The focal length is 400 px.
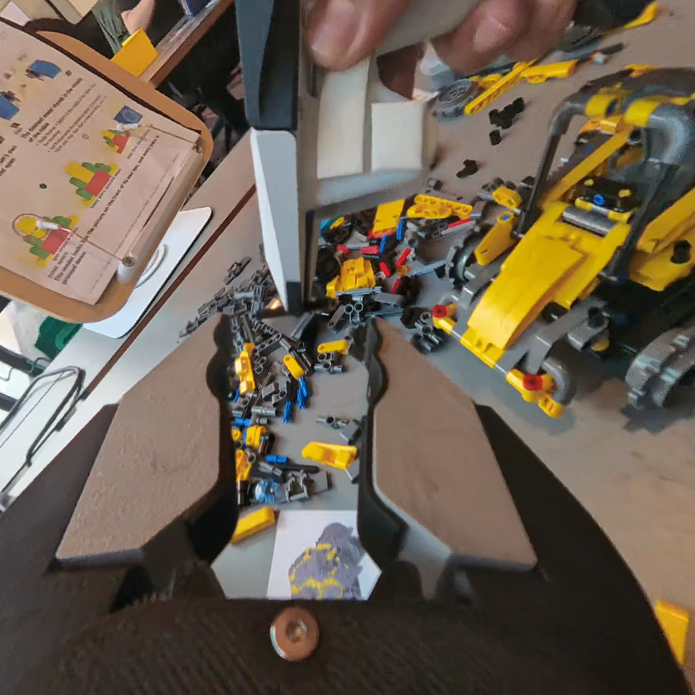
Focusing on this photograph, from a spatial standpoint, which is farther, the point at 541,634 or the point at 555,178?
the point at 555,178

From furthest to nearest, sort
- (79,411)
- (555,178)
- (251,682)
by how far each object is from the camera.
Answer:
(79,411) → (555,178) → (251,682)

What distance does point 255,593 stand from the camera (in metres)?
0.219

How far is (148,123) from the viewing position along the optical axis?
47.5 centimetres

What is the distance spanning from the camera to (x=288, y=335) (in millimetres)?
316

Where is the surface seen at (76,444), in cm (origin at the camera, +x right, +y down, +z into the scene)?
(-5.6, 2.0, 7.4)

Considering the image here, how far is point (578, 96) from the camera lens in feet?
0.562

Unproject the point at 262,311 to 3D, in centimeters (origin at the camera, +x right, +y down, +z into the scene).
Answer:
(-7.5, -3.0, 33.1)

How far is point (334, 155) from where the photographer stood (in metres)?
0.132

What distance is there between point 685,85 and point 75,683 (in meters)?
0.229

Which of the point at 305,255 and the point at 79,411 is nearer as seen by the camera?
the point at 305,255

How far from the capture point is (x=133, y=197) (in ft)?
1.400

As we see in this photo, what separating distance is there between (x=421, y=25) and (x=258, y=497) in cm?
24.4

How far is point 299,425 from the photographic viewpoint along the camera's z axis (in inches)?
10.69

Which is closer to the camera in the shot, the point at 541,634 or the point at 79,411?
the point at 541,634

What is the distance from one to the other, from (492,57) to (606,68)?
9.78 inches

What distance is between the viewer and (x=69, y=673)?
41 mm

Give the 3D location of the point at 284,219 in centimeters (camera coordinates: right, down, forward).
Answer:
(-2.3, -4.4, 13.5)

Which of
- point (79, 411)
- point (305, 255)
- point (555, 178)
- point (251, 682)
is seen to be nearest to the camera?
point (251, 682)

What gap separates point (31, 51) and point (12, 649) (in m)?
0.625

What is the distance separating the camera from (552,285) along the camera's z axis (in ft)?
0.613

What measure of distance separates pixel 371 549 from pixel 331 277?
0.881 ft

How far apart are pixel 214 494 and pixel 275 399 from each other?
21.9 centimetres
